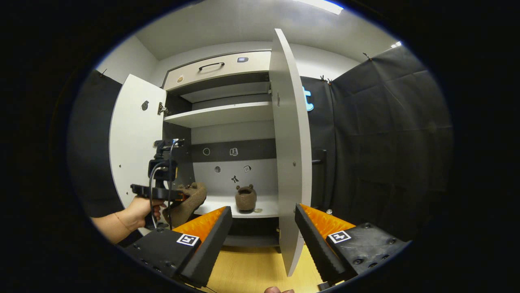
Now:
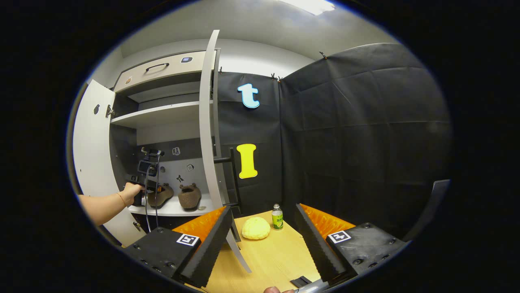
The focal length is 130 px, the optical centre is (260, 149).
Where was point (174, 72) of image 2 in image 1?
[231, 71]
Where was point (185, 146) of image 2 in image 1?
[244, 147]
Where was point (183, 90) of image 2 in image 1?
[241, 91]
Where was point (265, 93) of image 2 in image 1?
[317, 95]
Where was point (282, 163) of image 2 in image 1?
[336, 168]
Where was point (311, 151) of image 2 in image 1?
[366, 156]
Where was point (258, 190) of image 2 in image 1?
hidden
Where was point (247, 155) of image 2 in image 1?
hidden
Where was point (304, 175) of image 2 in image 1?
[356, 181]
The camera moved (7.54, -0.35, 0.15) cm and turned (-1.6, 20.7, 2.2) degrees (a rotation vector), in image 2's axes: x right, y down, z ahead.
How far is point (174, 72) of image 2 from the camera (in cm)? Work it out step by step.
Same point in image 1: (231, 71)
Lens distortion: too large to triangulate
Depth by eye ~ 32.8 cm
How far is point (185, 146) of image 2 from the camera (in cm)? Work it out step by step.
Same point in image 1: (244, 147)
Lens distortion: too large to triangulate
Depth by eye ~ 63.0 cm
